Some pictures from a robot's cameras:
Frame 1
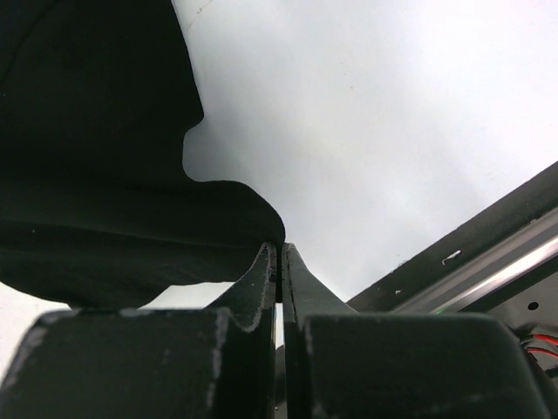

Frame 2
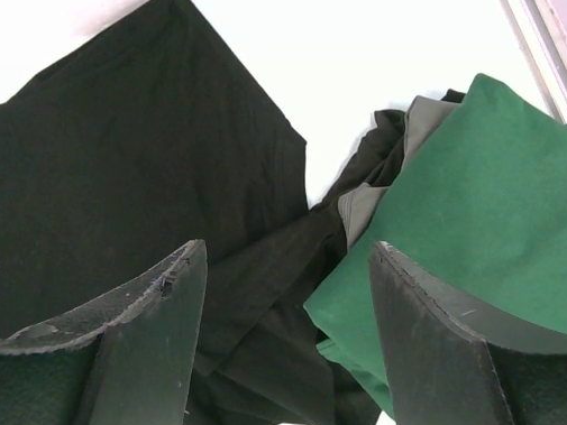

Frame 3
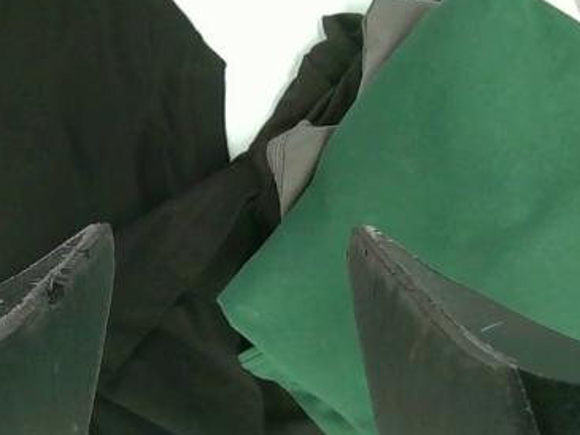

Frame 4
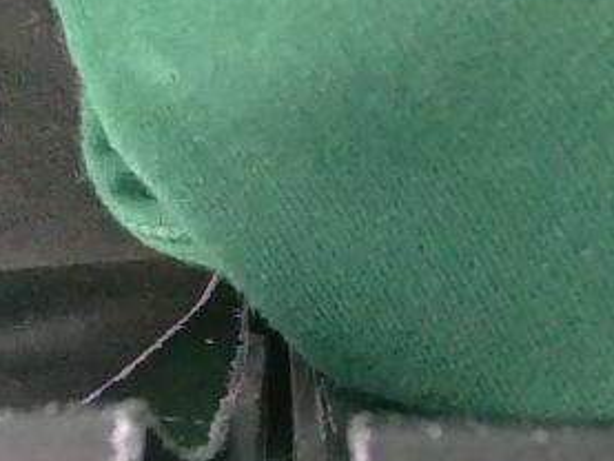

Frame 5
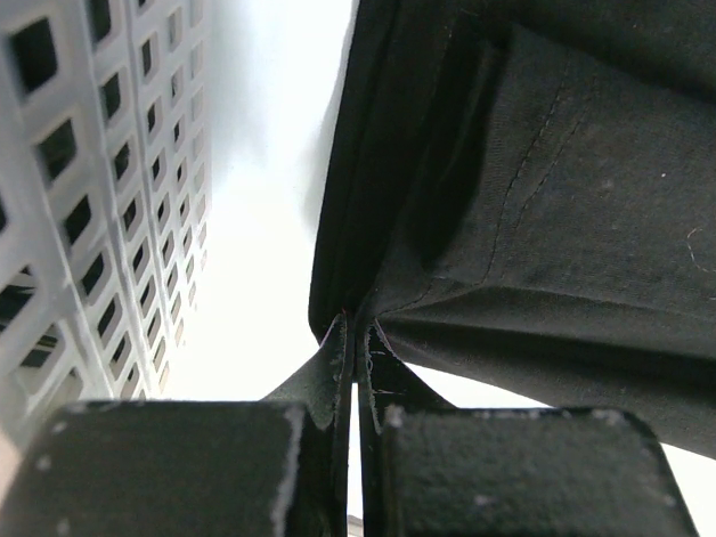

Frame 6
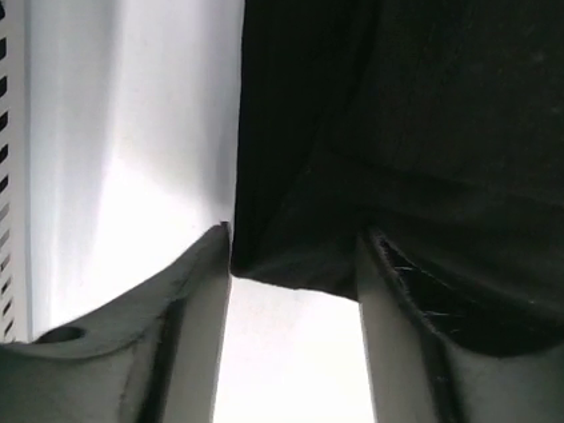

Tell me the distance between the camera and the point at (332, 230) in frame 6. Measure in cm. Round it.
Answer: 15 cm
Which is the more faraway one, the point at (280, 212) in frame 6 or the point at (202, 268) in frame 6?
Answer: the point at (280, 212) in frame 6
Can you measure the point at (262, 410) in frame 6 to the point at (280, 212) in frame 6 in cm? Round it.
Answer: 10 cm
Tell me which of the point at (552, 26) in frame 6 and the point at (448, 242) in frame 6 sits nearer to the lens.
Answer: the point at (552, 26) in frame 6
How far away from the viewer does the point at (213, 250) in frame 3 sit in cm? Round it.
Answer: 34 cm
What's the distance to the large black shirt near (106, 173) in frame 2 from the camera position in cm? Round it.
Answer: 40 cm
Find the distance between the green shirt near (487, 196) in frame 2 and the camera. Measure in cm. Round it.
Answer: 27 cm
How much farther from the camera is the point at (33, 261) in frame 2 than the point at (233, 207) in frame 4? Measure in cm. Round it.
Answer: 33 cm
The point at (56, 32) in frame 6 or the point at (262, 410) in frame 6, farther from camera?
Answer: the point at (262, 410) in frame 6
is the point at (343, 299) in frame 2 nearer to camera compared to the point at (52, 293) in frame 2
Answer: yes
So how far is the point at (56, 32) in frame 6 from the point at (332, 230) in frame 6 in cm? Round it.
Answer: 10 cm
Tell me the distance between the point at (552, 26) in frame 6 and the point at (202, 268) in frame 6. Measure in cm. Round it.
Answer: 10 cm
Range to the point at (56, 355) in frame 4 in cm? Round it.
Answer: 16 cm
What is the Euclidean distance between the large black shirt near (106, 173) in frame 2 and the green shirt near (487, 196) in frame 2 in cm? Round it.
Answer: 32 cm
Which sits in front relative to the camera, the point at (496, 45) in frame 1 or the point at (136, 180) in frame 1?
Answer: the point at (496, 45) in frame 1
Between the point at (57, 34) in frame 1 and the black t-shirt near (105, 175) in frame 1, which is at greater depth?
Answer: the black t-shirt near (105, 175) in frame 1
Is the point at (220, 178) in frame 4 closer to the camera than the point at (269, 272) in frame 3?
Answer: yes
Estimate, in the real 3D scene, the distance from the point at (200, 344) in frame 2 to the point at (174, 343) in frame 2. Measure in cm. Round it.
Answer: 28 cm
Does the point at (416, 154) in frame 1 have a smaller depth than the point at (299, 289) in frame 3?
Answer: yes
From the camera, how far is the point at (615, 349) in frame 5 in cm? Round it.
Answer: 16 cm
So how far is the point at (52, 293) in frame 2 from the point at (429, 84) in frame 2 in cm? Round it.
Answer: 39 cm
